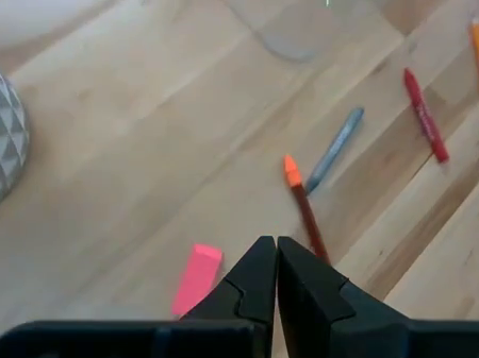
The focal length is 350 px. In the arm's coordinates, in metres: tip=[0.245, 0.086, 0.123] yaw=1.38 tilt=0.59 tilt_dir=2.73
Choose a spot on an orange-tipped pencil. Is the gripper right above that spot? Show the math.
Orange-tipped pencil: pixel (306, 207)
Going straight down, the gripper lands at: (235, 265)
Gap right in the image ≈ 0.053 m
Gap up in the image ≈ 0.043 m
Image right, in the arm's axes = (cos(yaw), sin(yaw)) = (cos(1.38), sin(1.38)) = (0.190, 0.982)
Image up, in the arm's axes = (-sin(yaw), cos(yaw)) = (-0.982, 0.190)
Move = gap right × image right + gap up × image up = 0.053 × (0.190, 0.982) + 0.043 × (-0.982, 0.190) = (-0.032, 0.060) m
Goal = tip + move = (0.245, 0.086) + (-0.032, 0.060) = (0.213, 0.146) m
Length of the move = √((-0.032)² + 0.060²) = 0.068 m
Lined up (within 0.02 m)? 0.068 ≥ 0.02, so no
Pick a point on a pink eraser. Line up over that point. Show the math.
Pink eraser: pixel (196, 278)
Going straight down, the gripper lands at: (235, 265)
Gap right in the image ≈ -0.027 m
Gap up in the image ≈ -0.009 m
Image right, in the arm's axes = (cos(yaw), sin(yaw)) = (cos(1.38), sin(1.38)) = (0.190, 0.982)
Image up, in the arm's axes = (-sin(yaw), cos(yaw)) = (-0.982, 0.190)
Move = gap right × image right + gap up × image up = -0.027 × (0.190, 0.982) + (-0.009) × (-0.982, 0.190) = (0.004, -0.028) m
Goal = tip + move = (0.245, 0.086) + (0.004, -0.028) = (0.249, 0.058) m
Length of the move = √(0.004² + (-0.028)²) = 0.028 m
Lined up before moving (within 0.02 m)? 0.028 ≥ 0.02, so no
